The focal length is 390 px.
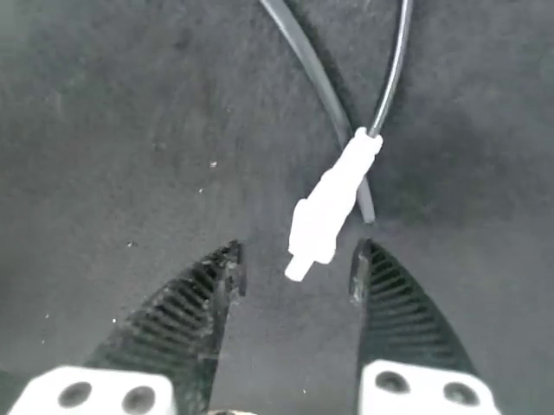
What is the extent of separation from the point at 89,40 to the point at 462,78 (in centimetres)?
10.3

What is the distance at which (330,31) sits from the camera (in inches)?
4.06

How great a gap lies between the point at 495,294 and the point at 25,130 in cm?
18.0

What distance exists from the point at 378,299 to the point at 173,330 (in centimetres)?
5.1

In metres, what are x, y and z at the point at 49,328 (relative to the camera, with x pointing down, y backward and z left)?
(0.063, -0.196, 0.110)

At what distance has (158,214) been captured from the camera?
0.478 feet

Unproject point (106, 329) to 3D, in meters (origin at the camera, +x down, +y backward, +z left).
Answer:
(0.062, -0.192, 0.080)

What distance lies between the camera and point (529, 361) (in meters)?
0.177

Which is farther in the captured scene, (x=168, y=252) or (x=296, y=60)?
(x=168, y=252)

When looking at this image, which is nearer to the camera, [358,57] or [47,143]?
[358,57]

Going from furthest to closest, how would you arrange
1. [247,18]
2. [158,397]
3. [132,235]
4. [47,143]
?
[132,235], [47,143], [247,18], [158,397]

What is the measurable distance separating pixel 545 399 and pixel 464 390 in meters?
0.167

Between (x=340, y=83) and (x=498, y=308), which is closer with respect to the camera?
(x=340, y=83)

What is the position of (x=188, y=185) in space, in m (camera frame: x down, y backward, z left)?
(-0.006, -0.136, 0.029)

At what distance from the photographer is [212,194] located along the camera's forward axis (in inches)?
5.42

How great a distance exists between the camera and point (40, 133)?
12.9 cm

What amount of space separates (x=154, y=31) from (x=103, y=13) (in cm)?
1.4

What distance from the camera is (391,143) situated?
0.120 meters

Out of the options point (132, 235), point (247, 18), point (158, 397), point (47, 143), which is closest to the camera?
point (158, 397)

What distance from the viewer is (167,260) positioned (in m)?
0.160

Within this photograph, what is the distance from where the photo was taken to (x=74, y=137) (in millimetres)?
129

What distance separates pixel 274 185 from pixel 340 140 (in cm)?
2.7

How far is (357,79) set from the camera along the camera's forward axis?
0.110 meters
